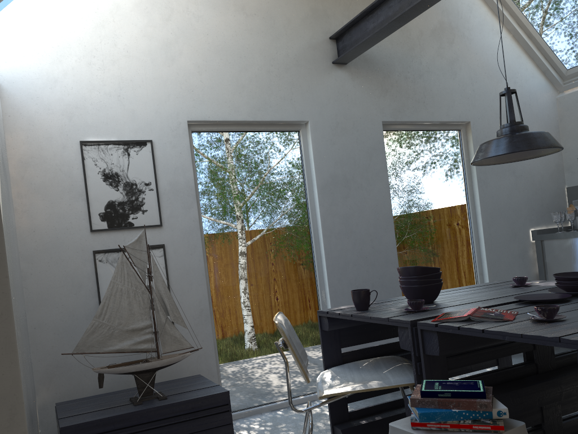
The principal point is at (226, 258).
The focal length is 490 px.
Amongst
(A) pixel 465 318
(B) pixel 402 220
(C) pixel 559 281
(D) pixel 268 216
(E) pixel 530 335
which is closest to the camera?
(E) pixel 530 335

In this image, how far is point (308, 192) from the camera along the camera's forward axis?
383 centimetres

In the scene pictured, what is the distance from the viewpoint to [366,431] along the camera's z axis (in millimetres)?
2863

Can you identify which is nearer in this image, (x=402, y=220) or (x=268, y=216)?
(x=268, y=216)

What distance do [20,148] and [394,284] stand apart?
2942 mm

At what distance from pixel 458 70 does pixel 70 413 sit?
421 centimetres

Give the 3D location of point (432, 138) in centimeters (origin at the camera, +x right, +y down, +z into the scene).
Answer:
(180, -106, 433)

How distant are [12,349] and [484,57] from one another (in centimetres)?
481

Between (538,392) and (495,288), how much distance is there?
0.92 m

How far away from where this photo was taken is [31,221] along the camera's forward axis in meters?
3.03

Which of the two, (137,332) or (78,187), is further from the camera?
(78,187)

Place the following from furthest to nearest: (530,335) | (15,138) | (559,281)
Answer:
(15,138)
(559,281)
(530,335)

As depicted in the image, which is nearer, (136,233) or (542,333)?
(542,333)

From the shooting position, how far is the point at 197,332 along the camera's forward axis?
11.1 feet

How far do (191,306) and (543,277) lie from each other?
3.39 m

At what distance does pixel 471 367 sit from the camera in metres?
3.31

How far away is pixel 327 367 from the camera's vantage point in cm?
289

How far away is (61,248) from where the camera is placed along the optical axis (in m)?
3.09

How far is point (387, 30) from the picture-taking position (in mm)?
3385

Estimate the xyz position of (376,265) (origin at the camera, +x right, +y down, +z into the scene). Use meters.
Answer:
(1.20, 0.05, 3.97)

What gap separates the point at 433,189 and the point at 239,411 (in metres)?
2.55

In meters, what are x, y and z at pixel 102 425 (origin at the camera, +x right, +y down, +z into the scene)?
(-0.65, 0.85, 2.52)

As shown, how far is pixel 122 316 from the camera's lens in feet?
9.06
